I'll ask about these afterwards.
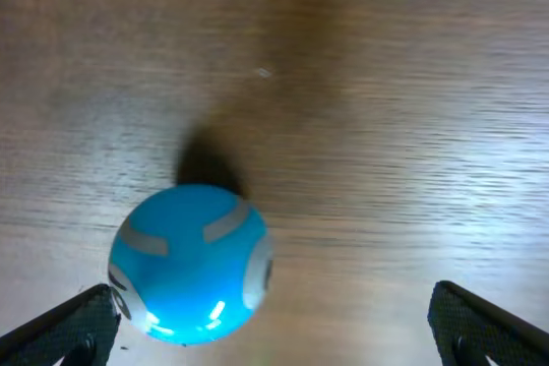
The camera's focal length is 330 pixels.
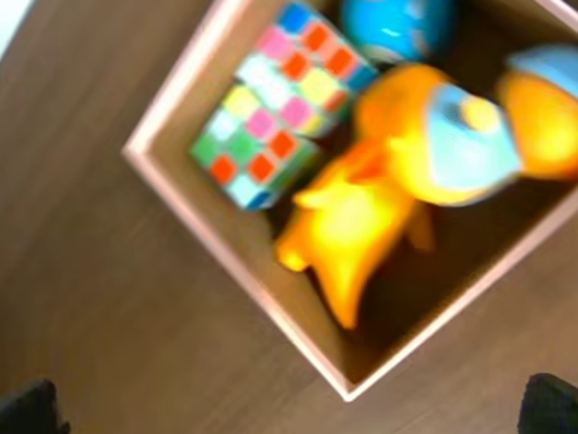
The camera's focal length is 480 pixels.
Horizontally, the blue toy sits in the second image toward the right.
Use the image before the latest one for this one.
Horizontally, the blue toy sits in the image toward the left.
